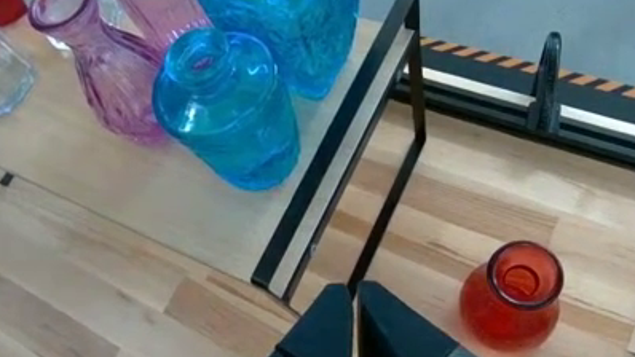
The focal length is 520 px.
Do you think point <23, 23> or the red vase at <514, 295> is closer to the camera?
The red vase at <514, 295>
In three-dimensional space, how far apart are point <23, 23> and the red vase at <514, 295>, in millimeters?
444 millimeters
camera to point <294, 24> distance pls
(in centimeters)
26.4 centimeters
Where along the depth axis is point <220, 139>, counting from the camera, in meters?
0.256 meters
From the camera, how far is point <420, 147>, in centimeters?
47.5 centimeters
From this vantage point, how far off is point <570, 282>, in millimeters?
399 millimeters
